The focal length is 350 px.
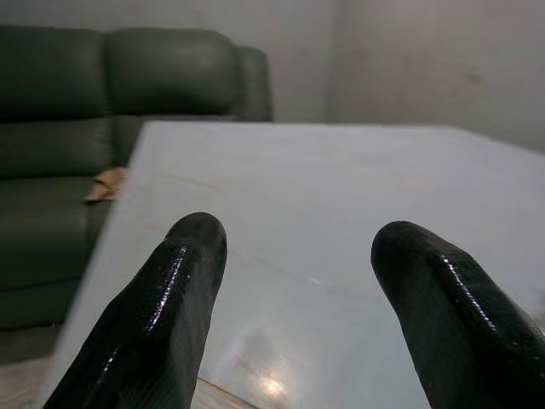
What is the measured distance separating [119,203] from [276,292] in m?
0.23

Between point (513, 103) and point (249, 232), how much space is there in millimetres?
881

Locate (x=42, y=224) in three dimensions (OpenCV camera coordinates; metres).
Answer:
(-0.622, 0.056, 0.931)

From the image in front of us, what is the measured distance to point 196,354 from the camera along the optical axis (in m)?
0.08

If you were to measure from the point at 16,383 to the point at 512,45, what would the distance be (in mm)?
1561

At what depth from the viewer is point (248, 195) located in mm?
423

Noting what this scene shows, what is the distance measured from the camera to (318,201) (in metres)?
0.42

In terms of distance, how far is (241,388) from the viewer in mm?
183

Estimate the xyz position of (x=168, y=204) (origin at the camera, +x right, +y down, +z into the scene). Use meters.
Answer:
(-0.118, 0.001, 0.386)

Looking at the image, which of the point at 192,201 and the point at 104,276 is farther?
the point at 192,201

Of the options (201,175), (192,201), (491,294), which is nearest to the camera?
(491,294)

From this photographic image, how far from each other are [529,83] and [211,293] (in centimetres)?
104.3

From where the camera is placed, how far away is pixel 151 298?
6.3 cm

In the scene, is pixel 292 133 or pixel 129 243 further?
pixel 292 133

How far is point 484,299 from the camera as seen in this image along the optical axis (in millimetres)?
64

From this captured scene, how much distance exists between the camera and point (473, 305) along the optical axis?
6.3 cm

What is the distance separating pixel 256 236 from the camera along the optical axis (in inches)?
13.07

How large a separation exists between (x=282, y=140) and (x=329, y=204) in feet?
1.58

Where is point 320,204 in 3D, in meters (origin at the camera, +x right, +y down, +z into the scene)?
(0.053, 0.002, 0.407)

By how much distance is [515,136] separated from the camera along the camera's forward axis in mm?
884

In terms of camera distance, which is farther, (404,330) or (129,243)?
(129,243)

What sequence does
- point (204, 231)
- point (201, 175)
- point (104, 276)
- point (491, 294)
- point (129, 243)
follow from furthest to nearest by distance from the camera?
point (201, 175) > point (129, 243) > point (104, 276) > point (204, 231) > point (491, 294)

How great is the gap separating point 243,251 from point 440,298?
24.4 cm
